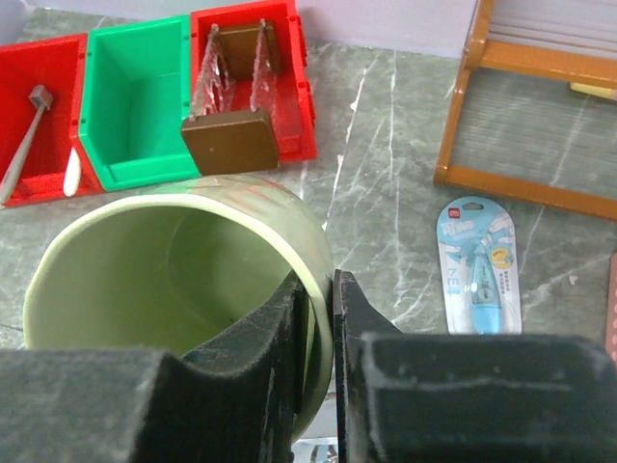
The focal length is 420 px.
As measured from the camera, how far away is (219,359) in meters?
0.073

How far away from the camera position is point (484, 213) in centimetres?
43.0

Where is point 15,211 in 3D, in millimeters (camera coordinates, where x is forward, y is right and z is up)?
(525, -350, 24)

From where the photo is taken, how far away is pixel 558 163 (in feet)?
1.433

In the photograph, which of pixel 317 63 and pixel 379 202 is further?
pixel 317 63

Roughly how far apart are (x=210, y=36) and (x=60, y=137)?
245mm

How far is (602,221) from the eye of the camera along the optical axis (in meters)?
0.411

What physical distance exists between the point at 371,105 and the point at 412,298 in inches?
9.25

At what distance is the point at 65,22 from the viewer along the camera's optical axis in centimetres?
62.3

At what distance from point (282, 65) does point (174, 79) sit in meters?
0.145

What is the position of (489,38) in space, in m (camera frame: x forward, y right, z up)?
(0.324, 0.146, 0.156)

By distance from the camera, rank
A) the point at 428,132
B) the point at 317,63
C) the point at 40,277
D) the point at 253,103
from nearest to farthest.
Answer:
the point at 40,277, the point at 253,103, the point at 428,132, the point at 317,63

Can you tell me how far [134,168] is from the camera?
1.525 feet

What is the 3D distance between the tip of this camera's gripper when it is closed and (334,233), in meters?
0.304

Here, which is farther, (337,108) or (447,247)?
(337,108)

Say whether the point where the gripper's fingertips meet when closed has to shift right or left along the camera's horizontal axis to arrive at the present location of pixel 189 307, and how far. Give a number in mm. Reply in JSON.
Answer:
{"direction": "left", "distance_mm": 56}

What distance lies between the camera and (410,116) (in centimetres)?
48.5

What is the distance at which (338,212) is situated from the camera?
1.508 feet

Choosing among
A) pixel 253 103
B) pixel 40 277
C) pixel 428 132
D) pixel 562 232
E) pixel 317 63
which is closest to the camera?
pixel 40 277

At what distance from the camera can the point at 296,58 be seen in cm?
43.9

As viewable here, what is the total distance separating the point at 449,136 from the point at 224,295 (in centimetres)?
32.3

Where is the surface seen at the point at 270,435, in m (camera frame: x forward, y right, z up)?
(0.071, -0.006, -0.034)

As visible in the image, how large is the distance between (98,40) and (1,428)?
0.561 m

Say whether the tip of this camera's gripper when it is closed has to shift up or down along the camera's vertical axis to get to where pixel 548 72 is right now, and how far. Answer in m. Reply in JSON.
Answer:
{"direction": "up", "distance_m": 0.139}

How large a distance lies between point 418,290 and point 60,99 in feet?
1.691

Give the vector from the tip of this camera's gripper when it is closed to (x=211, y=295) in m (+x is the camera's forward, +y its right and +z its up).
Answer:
(0.037, -0.047, -0.010)

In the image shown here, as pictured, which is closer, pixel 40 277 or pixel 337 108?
pixel 40 277
